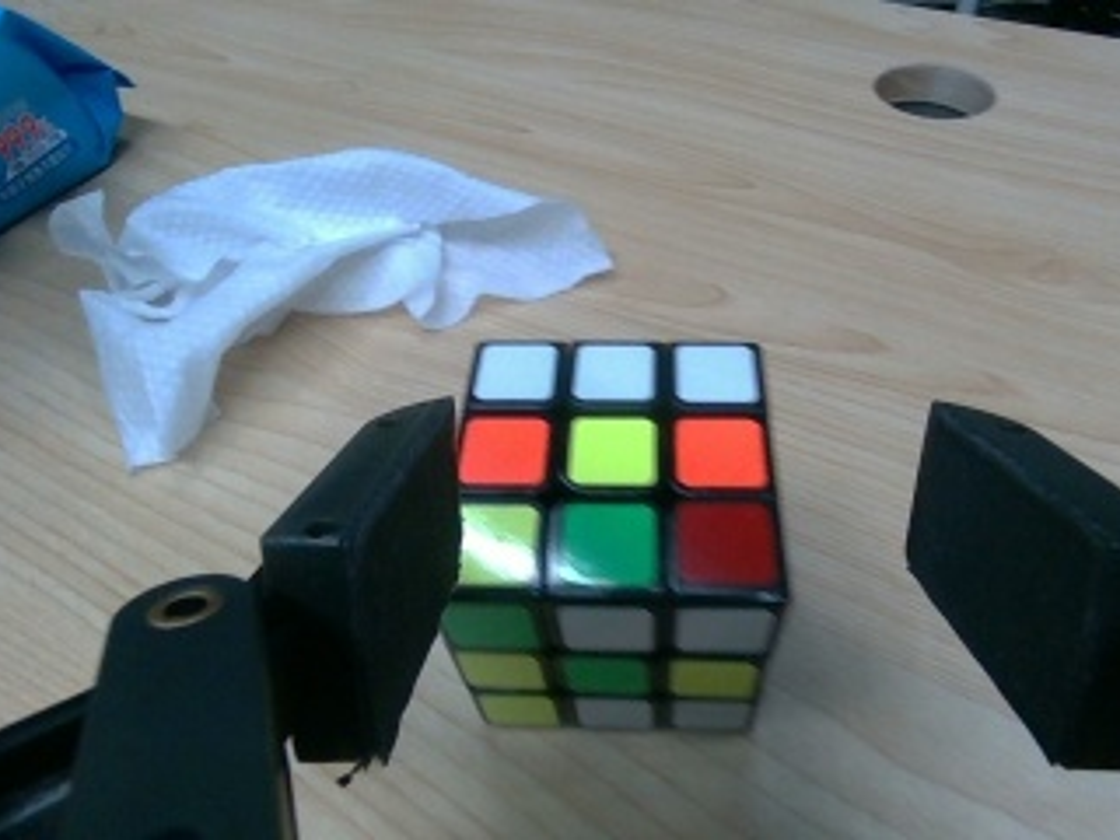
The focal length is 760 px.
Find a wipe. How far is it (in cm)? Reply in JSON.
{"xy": [362, 229], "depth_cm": 23.7}
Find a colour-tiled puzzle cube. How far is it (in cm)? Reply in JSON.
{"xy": [621, 600], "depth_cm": 11.3}
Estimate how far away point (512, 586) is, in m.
0.10
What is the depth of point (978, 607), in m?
0.08
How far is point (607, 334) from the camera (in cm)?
23.1
